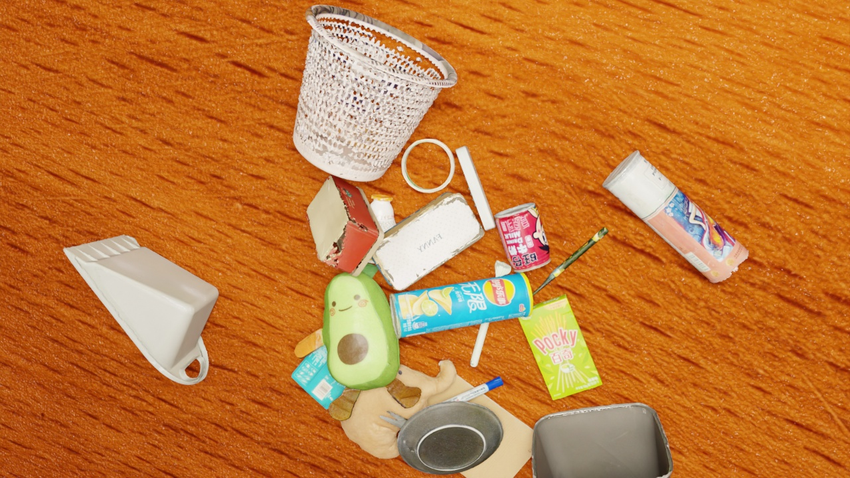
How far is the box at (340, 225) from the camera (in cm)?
93.8
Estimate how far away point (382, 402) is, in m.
0.995
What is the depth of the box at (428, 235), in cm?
94.5
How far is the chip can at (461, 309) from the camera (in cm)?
93.4
